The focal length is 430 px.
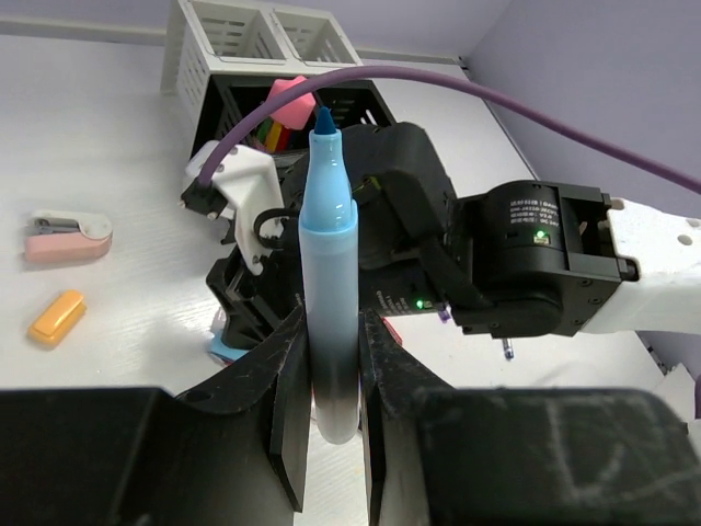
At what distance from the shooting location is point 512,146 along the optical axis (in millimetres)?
824

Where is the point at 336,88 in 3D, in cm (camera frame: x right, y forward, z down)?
(-1.8, 45.0, -19.0)

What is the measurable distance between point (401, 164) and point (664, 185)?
0.717 metres

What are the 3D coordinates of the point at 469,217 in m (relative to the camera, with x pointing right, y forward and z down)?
(0.067, 0.249, -0.030)

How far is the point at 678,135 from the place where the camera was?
0.675 meters

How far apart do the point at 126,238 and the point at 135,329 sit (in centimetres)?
9.3

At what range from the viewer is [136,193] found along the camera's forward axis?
434 millimetres

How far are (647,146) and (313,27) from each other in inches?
22.96

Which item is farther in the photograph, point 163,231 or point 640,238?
point 163,231

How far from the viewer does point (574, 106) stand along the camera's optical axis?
2.580 ft

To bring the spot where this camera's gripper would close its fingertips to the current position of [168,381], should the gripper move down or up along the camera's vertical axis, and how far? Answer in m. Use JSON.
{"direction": "down", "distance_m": 0.081}

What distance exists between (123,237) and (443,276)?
0.326m

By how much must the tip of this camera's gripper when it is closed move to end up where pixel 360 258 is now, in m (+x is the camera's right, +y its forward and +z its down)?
(0.010, 0.082, -0.022)

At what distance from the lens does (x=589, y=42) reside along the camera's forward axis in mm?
743

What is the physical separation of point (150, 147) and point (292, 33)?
21.1cm

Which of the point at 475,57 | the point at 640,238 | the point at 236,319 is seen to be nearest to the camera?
the point at 640,238

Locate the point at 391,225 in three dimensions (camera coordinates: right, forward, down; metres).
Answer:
(0.019, 0.217, -0.022)

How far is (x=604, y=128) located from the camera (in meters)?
0.756

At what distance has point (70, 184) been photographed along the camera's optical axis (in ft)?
1.337

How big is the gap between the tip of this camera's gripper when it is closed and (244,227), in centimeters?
13.1

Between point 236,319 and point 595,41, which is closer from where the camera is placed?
point 236,319

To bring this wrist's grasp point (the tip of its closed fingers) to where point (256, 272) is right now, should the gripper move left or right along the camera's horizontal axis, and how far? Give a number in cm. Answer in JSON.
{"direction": "left", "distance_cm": 5.5}

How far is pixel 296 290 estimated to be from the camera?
0.281 metres

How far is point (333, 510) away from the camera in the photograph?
37.8 centimetres

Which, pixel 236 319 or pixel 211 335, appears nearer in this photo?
pixel 236 319

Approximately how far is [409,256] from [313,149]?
0.136 metres

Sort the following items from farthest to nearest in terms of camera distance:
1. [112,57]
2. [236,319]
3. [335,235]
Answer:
1. [112,57]
2. [236,319]
3. [335,235]
